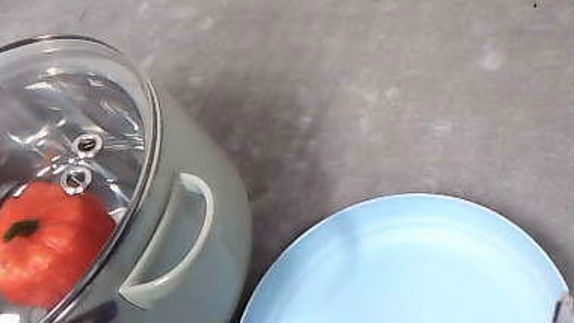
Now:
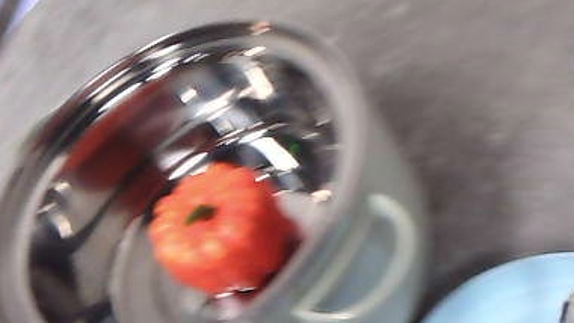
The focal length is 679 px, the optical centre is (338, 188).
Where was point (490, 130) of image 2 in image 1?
[299, 115]
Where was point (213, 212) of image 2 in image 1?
[34, 225]
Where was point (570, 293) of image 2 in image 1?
[378, 237]
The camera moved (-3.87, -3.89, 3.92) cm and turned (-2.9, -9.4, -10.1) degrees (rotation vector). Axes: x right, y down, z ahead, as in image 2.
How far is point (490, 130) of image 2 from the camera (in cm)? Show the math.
In image 1: (299, 115)
Lens distortion: small
With the camera's turn undone = (299, 115) rotated by (2.9, 9.4, 10.1) degrees = (427, 84)
Parallax in x = 427 - 490 = -63 px
Pixels from centre = 427 - 338 = 89 px
Depth = (focal length × move right - pixels from centre × move ahead) / parallax = (679 × (-3.87) - 89 × 3.92) / (-63) = (-2627.73 - 348.88) / (-63) = -2976.61 / (-63) = 47.2 cm
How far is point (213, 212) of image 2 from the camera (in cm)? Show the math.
In image 1: (34, 225)
Lens distortion: small
With the camera's turn undone = (34, 225) rotated by (2.9, 9.4, 10.1) degrees = (160, 148)
Parallax in y = 148 - 212 = -64 px
Pixels from centre = 148 - 188 = -40 px
Depth = (focal length × move down - pixels from centre × move ahead) / parallax = (679 × (-3.89) - (-40) × 3.92) / (-64) = (-2641.31 - (-156.8)) / (-64) = -2484.51 / (-64) = 38.8 cm
